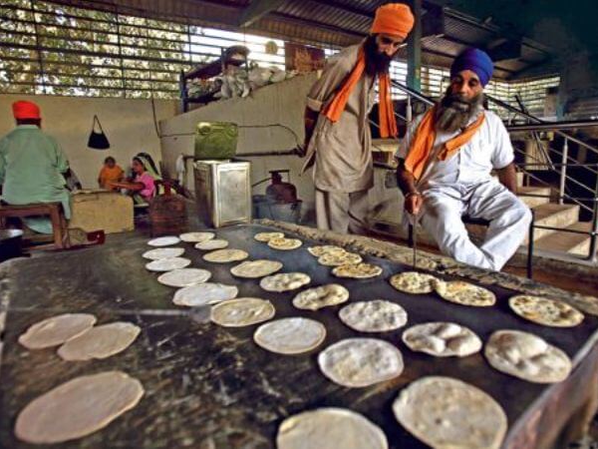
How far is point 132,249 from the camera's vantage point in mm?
2053

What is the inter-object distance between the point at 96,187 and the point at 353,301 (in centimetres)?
860

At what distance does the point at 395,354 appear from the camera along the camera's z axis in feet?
3.30

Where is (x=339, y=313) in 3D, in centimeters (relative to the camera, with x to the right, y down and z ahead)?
(14, 32, 125)

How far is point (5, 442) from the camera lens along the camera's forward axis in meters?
0.72

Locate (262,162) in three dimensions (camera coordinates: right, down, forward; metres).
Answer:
(-0.54, -0.92, 5.19)

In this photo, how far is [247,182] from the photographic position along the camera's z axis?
327 cm

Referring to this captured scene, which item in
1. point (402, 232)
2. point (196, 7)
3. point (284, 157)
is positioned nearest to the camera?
point (402, 232)

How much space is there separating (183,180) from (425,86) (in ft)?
32.6

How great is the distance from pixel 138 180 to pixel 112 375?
245 inches

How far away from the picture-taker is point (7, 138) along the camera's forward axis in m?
3.51

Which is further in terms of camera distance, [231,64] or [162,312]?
[231,64]

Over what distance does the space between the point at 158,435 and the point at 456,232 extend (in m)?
1.98

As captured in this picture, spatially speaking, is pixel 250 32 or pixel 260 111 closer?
pixel 260 111

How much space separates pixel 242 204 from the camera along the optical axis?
3265 mm

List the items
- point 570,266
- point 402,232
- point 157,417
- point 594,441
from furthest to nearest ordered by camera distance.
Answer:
1. point 402,232
2. point 570,266
3. point 594,441
4. point 157,417

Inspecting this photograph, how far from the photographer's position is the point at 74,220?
494 centimetres

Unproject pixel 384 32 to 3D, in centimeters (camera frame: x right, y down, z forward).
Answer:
(60, -134, 245)

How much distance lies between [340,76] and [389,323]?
210 cm

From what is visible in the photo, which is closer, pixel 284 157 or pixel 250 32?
pixel 284 157

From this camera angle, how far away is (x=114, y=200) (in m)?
5.21

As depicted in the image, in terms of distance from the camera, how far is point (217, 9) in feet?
27.1

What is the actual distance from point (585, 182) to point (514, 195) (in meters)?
6.67
